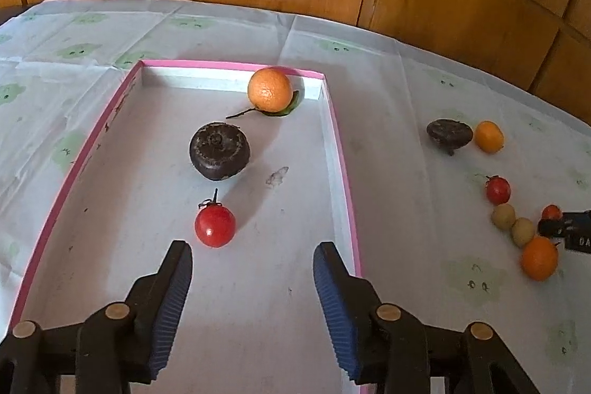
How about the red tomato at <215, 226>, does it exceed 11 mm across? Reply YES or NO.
YES

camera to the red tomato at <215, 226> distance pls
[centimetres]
18.8 cm

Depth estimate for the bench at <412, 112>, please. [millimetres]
331 mm

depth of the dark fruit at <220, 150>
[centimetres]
22.8 cm

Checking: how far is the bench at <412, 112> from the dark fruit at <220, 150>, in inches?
9.1 in

